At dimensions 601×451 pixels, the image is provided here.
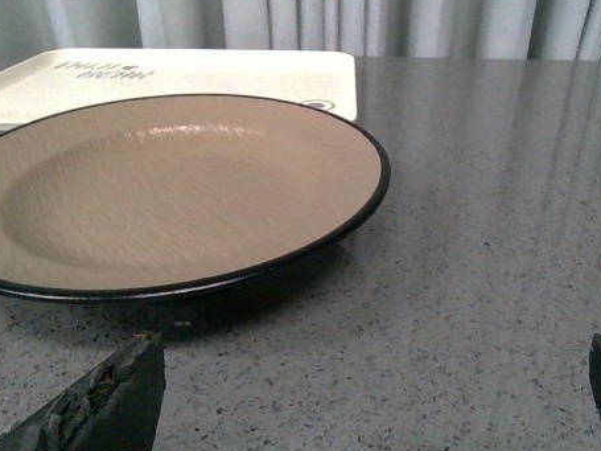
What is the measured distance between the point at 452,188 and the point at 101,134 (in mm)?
231

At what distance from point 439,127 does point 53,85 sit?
41.4 cm

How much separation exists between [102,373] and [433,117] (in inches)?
17.44

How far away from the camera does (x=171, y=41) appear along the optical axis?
0.706 m

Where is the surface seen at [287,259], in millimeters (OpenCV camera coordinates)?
(-5, 13, 198)

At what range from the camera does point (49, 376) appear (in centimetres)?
21.3

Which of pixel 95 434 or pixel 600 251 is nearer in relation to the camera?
pixel 95 434

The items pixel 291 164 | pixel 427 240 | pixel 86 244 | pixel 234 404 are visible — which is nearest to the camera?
pixel 234 404

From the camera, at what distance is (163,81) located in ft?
1.934

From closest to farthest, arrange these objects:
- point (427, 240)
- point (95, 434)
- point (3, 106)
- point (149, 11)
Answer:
1. point (95, 434)
2. point (427, 240)
3. point (3, 106)
4. point (149, 11)

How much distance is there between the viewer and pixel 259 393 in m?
0.202

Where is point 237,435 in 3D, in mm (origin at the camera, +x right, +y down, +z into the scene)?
(-22, 74, 185)

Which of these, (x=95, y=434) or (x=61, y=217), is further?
(x=61, y=217)

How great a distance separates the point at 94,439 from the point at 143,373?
0.015 meters

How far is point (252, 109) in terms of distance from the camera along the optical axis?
13.98 inches

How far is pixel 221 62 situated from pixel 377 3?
210 mm

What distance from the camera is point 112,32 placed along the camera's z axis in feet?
2.408

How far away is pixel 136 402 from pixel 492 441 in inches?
5.49

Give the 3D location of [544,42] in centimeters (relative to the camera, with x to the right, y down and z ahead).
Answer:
(32.7, -24.4, 68.8)

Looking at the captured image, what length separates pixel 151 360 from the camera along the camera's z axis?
0.094 m

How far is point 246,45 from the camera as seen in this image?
70.5cm

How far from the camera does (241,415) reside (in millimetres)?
192
